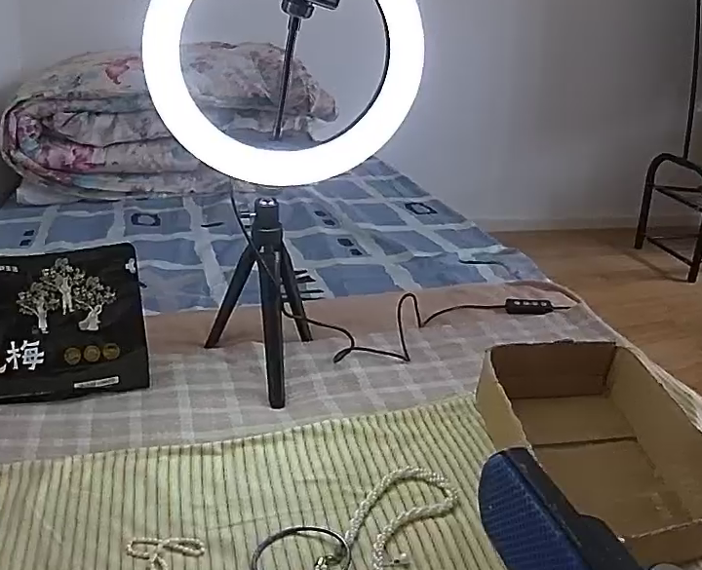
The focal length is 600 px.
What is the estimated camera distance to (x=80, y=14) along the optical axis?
1.463 meters

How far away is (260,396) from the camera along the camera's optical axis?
0.599 meters

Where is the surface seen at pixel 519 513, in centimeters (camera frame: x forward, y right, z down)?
(9.9, 3.1, 4.0)

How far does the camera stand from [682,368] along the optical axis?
4.408 feet

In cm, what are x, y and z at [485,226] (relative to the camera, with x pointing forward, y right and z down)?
(215.7, 49.4, -20.9)

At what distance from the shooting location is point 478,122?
198.7 cm

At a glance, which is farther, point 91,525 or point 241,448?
point 241,448

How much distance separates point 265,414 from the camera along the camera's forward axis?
1.879 feet

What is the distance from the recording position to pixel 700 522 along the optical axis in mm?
366

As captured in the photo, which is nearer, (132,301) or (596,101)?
(132,301)

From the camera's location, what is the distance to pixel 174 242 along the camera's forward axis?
1004 millimetres

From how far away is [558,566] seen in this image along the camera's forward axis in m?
0.085

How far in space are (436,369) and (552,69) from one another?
1696 mm

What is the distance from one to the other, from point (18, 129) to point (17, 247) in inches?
11.62

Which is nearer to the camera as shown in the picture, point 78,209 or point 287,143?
point 287,143

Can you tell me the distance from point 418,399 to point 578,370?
0.580 feet

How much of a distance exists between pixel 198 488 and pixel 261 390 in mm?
163

